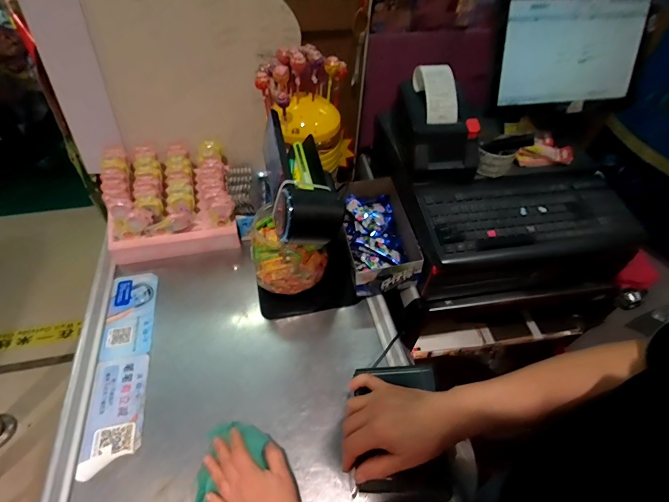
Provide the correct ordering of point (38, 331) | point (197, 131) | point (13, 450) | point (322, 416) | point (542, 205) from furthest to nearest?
point (38, 331)
point (13, 450)
point (197, 131)
point (542, 205)
point (322, 416)

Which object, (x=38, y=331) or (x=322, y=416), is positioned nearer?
(x=322, y=416)

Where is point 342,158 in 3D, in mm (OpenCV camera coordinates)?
(20, -224, 843)

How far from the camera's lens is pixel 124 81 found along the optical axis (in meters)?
0.62

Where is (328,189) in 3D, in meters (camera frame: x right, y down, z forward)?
(-0.009, -0.087, 0.491)

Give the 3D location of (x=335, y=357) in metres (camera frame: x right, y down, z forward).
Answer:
(0.002, 0.181, 0.598)

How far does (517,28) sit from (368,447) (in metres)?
0.70

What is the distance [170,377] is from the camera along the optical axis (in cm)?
55.2

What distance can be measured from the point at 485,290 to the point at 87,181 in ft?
2.81

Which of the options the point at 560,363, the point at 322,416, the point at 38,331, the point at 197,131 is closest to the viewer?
the point at 560,363

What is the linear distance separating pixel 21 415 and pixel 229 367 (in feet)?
4.03

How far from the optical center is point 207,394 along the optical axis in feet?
1.77

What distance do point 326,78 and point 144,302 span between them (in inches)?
20.38

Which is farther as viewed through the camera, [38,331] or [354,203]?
[38,331]

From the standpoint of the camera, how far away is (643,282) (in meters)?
0.70

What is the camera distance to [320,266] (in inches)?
23.64

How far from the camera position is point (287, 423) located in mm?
527

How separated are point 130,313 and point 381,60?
780mm

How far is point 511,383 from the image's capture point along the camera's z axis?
0.37 metres

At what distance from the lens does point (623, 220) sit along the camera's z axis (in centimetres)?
62.9

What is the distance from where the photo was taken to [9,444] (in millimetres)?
1174

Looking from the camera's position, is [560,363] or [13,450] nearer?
[560,363]

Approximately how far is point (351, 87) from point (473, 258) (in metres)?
0.43
